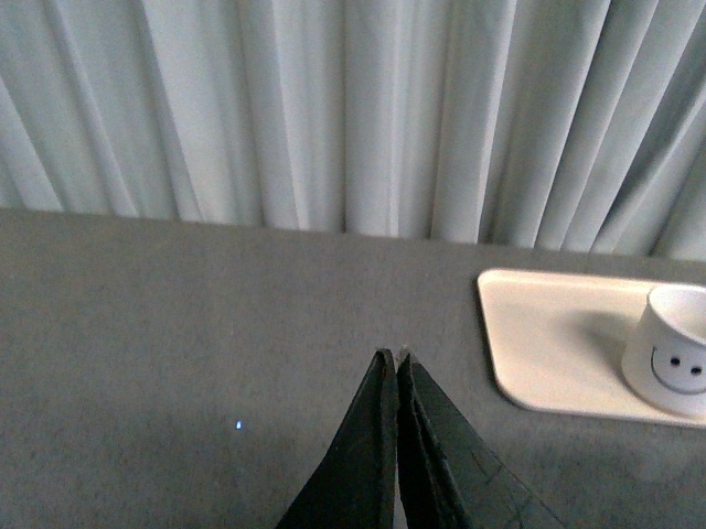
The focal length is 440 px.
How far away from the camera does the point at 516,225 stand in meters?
0.64

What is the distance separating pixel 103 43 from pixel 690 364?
740 millimetres

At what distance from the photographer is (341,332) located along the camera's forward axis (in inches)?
18.65

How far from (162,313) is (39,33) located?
0.41 meters

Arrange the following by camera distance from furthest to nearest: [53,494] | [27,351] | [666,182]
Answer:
[666,182] → [27,351] → [53,494]

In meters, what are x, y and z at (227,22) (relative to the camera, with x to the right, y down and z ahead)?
(-0.157, -0.312, 0.548)

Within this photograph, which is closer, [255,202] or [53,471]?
[53,471]

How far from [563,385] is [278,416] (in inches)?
10.39

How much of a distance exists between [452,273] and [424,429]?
52.5cm

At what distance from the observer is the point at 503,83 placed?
540mm

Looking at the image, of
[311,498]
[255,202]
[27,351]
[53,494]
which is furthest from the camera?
[255,202]

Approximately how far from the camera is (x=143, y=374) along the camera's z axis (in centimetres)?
41.7

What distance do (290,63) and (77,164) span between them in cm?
40.0

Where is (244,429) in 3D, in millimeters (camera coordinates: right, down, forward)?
(-90, 132, 364)

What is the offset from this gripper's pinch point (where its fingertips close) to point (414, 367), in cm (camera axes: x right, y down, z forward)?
(0.4, -0.1, -0.9)

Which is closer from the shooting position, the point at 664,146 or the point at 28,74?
the point at 664,146

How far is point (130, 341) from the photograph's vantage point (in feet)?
1.50

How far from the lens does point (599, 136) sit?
1.736 feet

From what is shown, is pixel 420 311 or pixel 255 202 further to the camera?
pixel 255 202

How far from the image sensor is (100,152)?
647 millimetres

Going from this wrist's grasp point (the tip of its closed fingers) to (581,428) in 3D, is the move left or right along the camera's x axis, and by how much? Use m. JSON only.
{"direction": "right", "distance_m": 0.186}

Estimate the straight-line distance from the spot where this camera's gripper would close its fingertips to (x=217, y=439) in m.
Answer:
0.30

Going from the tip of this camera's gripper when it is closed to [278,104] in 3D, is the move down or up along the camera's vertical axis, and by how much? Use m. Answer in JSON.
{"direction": "up", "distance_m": 0.237}

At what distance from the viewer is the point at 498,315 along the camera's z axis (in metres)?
0.50

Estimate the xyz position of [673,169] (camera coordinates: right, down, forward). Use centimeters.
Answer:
(41.8, -13.3, 56.8)

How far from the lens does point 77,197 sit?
0.73 metres

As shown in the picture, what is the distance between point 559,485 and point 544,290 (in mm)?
275
